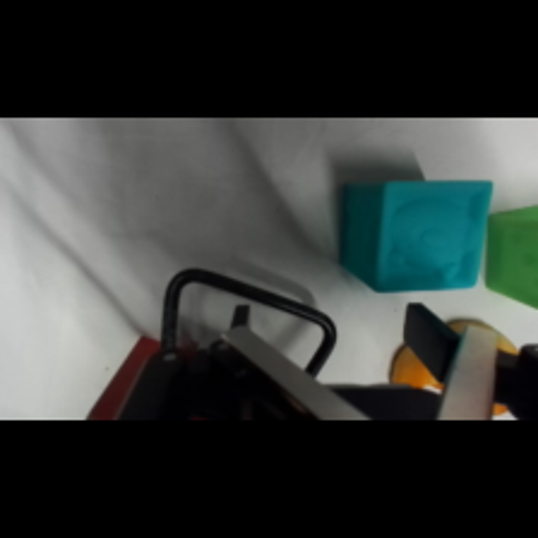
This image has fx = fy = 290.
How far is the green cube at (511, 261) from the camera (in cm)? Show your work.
Physical size ≈ 5.6 cm
Endpoints: (511, 212), (511, 296)
Apparent size = 296 − 212 = 84 px
Distance from the camera = focal length × physical size ÷ apparent size = 290 × 5.6 ÷ 84 = 19.3 cm
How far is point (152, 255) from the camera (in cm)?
18.3
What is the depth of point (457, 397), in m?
0.08
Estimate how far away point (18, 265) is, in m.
0.18
